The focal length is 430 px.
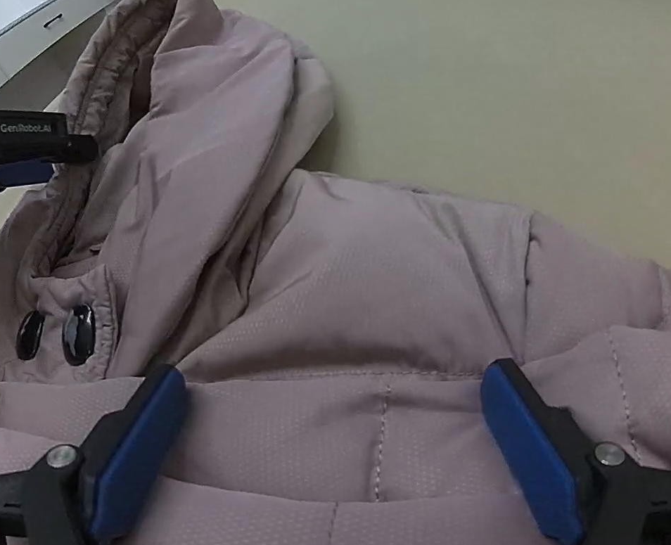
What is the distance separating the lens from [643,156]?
5.85 inches

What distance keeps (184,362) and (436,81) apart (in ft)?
0.698

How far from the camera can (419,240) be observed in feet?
0.440

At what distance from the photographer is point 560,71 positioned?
207 mm

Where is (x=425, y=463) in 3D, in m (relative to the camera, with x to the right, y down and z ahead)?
(0.022, 0.047, 0.096)

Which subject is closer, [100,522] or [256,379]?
[100,522]

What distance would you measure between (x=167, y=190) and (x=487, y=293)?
5.13 inches

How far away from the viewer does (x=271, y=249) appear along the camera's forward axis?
0.154m

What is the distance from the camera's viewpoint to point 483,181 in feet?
0.563

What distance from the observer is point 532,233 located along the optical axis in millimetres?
127

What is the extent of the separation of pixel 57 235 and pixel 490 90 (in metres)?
0.255

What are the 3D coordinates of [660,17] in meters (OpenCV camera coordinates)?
(0.258, -0.195, 0.218)

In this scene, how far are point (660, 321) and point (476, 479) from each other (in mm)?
71

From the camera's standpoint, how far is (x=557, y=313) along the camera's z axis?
11.2 centimetres

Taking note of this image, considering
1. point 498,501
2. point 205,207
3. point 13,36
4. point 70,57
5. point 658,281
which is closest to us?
point 498,501

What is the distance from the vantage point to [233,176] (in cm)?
16.1

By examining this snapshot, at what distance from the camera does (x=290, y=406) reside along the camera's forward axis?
11.1 cm

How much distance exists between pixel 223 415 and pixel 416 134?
164mm

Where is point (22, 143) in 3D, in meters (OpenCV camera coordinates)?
(-0.150, -0.060, 0.159)

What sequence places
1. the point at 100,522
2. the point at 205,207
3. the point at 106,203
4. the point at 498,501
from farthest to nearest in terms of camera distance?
the point at 106,203, the point at 205,207, the point at 498,501, the point at 100,522

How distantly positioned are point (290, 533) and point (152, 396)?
45 mm

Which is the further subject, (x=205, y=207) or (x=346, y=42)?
(x=346, y=42)

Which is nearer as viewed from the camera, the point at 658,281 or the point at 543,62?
the point at 658,281
